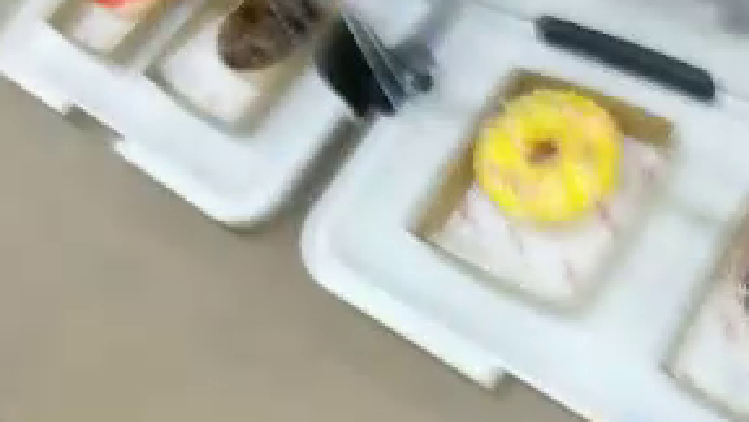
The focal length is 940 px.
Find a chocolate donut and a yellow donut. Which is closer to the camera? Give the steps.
Chocolate donut: pixel (271, 22), depth: about 75.0 cm
Yellow donut: pixel (550, 157), depth: about 60.7 cm
Comparison: 60.7 < 75.0
Closer to the camera: yellow donut
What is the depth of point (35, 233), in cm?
79.3
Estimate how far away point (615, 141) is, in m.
0.595
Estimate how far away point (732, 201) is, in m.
0.569
